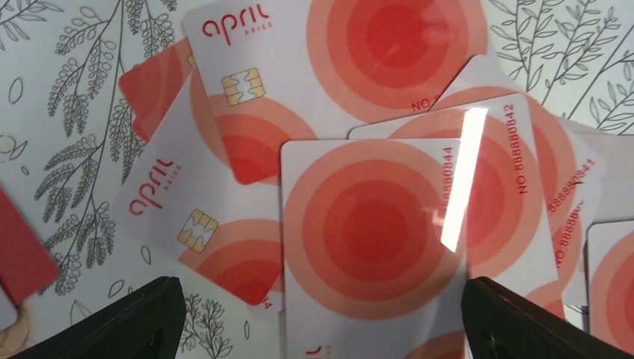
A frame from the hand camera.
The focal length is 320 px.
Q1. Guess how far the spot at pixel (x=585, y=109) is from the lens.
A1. 10.0 cm

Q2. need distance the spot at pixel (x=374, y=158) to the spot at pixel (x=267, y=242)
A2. 4.1 cm

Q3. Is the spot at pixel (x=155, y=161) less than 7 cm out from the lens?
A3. no

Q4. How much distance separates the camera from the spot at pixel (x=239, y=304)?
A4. 10.0 cm

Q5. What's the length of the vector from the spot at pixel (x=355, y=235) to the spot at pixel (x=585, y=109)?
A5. 8.2 cm

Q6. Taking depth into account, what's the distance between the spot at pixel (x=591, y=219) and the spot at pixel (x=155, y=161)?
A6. 13.6 cm

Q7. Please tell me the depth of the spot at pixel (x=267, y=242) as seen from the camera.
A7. 9.8 cm

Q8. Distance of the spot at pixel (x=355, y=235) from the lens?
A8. 9.7 cm

